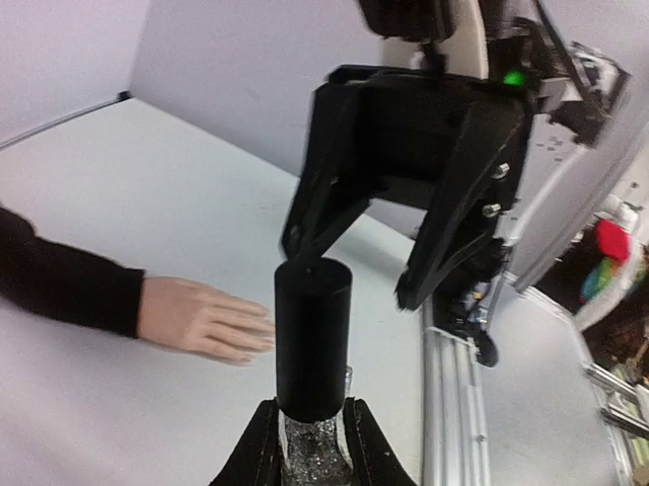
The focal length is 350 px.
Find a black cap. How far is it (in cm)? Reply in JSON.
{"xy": [312, 339], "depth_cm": 6.7}
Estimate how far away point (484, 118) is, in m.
0.114
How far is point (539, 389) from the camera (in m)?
0.481
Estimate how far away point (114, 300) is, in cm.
27.1
